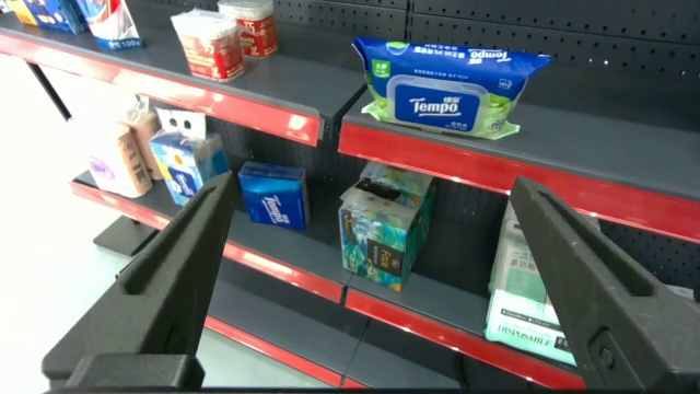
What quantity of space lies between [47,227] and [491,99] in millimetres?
1537

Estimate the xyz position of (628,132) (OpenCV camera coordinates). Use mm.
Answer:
(333, -83, 425)

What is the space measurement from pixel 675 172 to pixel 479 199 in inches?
16.38

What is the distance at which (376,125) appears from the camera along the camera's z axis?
43.1 centimetres

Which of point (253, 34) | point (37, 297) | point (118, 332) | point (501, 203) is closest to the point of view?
point (118, 332)

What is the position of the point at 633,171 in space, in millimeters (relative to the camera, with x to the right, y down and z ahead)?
(296, -33, 371)

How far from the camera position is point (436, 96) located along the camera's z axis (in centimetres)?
38.0

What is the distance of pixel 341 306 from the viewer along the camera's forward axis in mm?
988

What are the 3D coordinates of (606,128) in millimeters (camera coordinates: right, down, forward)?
(311, -90, 431)

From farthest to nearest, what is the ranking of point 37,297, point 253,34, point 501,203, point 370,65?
point 37,297 → point 501,203 → point 253,34 → point 370,65

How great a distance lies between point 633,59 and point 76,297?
146.1 centimetres

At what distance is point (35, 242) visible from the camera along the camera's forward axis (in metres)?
1.230

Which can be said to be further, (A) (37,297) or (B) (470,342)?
(A) (37,297)

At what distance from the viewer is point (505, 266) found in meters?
0.632

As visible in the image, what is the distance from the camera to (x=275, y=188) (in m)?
0.711

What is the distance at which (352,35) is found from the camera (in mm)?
647

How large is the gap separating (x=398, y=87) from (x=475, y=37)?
27.9 centimetres

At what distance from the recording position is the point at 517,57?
13.82 inches

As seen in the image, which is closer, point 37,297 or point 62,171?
point 37,297

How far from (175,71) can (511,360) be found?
702mm

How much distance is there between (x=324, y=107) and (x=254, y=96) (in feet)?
0.319

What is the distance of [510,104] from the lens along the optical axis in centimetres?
37.3

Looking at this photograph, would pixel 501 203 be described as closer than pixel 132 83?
No
